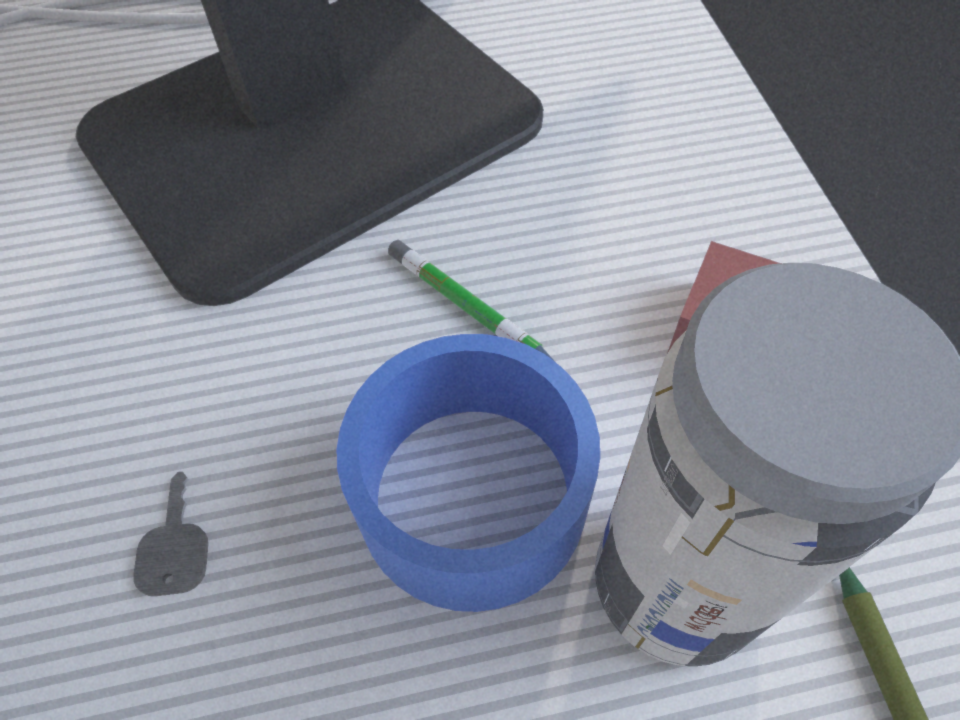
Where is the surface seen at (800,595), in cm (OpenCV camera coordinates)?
(7.9, 5.8, 18.5)

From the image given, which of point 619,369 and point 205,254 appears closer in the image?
point 619,369

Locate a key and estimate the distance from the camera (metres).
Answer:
(172,550), 0.287 metres

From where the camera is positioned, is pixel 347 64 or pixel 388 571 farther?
pixel 347 64

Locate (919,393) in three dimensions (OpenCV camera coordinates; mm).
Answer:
(86, 7, 146)

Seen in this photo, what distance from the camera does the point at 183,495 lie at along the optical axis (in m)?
0.302

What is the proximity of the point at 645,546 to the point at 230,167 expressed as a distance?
0.298 m

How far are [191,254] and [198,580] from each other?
0.516 ft

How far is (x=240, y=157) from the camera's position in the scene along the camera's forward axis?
0.393 m

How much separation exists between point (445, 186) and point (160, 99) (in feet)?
0.571

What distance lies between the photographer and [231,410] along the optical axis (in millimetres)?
323

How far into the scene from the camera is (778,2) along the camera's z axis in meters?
1.774

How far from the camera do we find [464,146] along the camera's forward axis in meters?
0.393

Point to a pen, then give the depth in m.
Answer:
(461, 296), 0.342 m

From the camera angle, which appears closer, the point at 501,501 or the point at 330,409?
the point at 501,501

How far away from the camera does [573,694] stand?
25.9cm

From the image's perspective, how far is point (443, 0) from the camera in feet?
1.579

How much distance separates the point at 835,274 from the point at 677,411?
4.6 centimetres

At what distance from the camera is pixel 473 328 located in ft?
1.125
